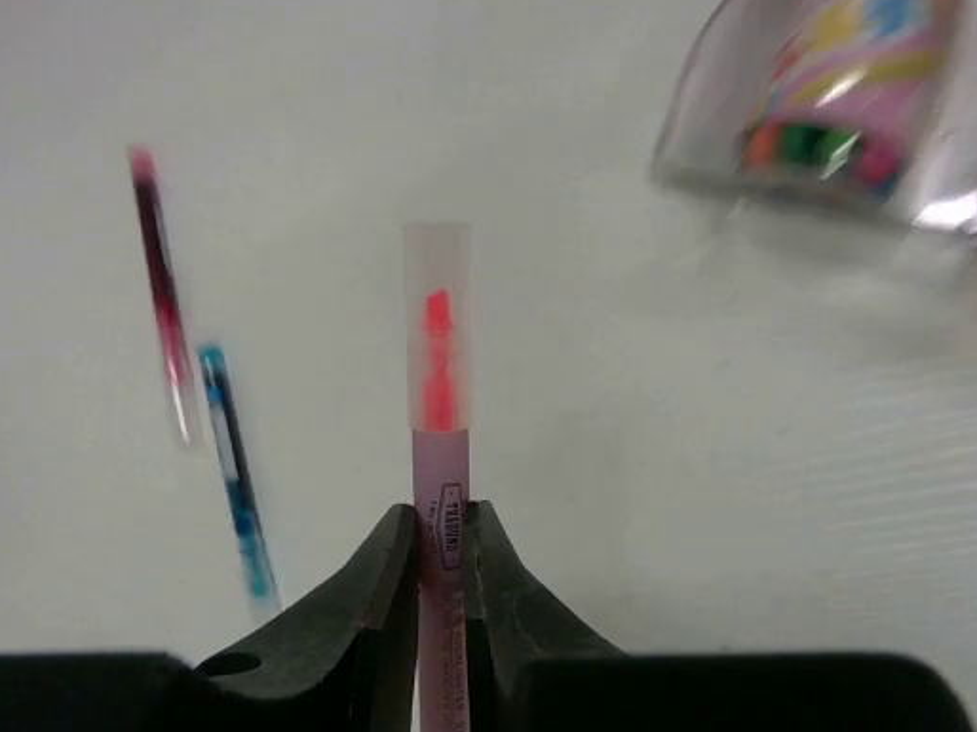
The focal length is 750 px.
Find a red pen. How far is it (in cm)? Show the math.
Pixel: (173, 345)
Edge pixels: (139, 148), (191, 443)
Size in the image = sqrt((191 - 139)^2 + (443 - 148)^2) = 300 px
Physical size ≈ 14.3 cm
Distance from the camera = focal length * physical size / size in the image = 750 * 14.3 / 300 = 35.8 cm
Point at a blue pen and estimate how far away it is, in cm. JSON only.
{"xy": [246, 520], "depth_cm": 32.4}
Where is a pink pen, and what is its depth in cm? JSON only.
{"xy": [436, 246], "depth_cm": 27.9}
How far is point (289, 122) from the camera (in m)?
0.314
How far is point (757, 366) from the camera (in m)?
0.235
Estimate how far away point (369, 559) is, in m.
0.111
